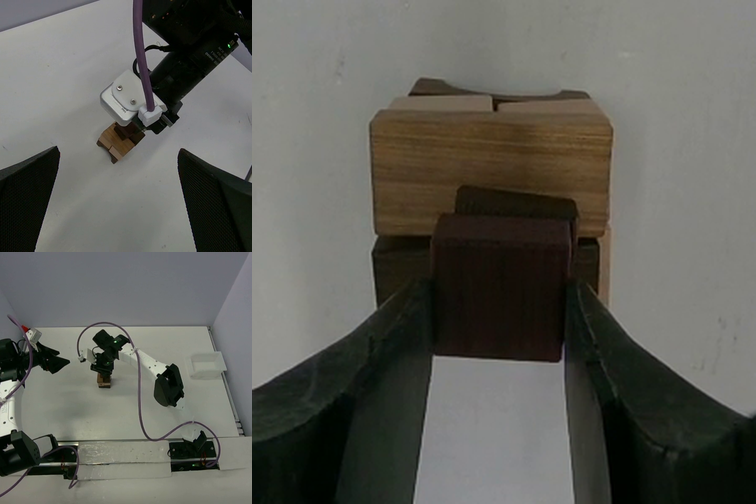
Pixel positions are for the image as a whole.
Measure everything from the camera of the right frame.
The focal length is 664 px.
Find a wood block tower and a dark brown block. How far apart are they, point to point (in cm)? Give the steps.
Wood block tower: pixel (493, 157), depth ≈ 16.4 cm
Dark brown block: pixel (501, 286), depth ≈ 15.2 cm
Difference across the image ≈ 3.1 cm
Depth difference = 16.4 - 15.2 = 1.2 cm
Distance = sqrt(difference across the image^2 + depth difference^2) = sqrt(3.1^2 + 1.2^2) = 3.3 cm
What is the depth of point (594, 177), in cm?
16.7
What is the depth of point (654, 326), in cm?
26.7
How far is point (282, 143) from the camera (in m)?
0.23
